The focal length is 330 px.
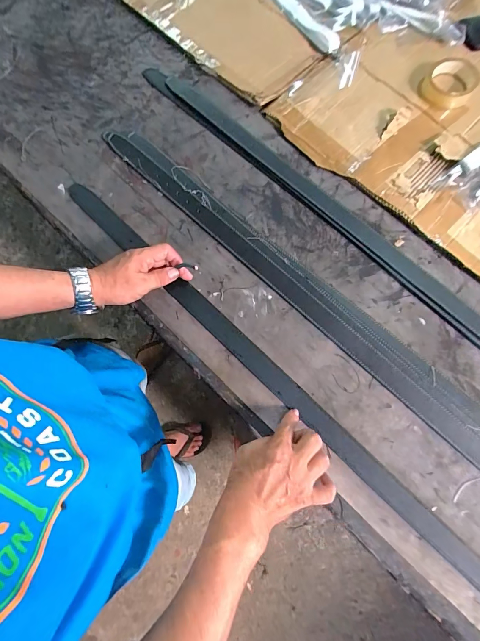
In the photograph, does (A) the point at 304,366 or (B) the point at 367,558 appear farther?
(B) the point at 367,558

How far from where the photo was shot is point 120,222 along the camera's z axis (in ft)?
1.778

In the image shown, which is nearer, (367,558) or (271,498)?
(271,498)

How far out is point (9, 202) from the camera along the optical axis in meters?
1.426

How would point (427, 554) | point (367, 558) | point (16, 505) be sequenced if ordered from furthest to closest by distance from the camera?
point (367, 558)
point (427, 554)
point (16, 505)

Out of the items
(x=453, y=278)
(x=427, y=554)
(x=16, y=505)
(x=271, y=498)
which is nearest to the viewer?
(x=16, y=505)

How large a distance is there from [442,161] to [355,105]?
0.185 meters

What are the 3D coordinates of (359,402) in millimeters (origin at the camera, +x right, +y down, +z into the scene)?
(172, 118, 468)

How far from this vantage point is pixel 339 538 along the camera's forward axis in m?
1.093

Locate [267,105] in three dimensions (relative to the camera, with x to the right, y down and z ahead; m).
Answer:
(0.050, -0.398, 0.608)

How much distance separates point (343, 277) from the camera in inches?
20.67

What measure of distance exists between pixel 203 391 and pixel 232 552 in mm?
917

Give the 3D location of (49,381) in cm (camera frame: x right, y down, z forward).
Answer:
(-17.9, 5.7, 30.3)

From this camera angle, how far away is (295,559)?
1073mm

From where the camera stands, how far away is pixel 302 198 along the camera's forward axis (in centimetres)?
56.7

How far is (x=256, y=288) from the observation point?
0.514 m

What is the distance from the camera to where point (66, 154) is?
567mm

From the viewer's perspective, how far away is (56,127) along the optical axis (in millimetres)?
589

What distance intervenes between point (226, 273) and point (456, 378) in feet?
1.240

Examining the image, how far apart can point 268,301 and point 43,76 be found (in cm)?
60.6

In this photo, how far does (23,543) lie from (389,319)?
0.498m

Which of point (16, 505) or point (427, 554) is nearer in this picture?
point (16, 505)

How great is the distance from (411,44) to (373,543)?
2.847 feet
